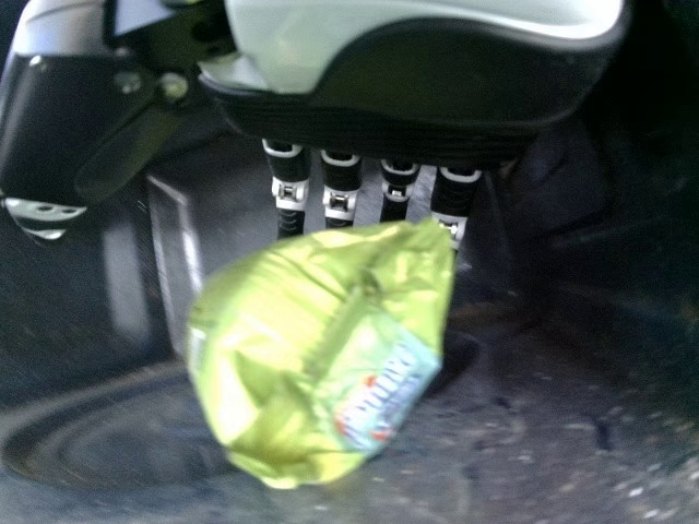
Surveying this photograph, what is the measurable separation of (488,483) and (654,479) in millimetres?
24

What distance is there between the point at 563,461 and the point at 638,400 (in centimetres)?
2.1

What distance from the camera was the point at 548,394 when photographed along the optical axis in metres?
0.080

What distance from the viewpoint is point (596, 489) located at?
4.4cm

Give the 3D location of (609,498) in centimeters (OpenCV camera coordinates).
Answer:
(2.9, 2.9, 4.1)

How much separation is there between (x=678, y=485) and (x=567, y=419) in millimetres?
29

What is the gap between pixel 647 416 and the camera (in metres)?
0.056

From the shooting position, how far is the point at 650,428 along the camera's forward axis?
52mm

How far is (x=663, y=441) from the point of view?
47mm

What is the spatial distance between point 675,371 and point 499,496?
0.124 ft

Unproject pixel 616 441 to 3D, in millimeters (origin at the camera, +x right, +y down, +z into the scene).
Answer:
(37, 27, 53)

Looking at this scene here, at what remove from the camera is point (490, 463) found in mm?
60

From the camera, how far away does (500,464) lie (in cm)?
5.8

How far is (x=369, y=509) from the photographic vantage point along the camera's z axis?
2.17 inches
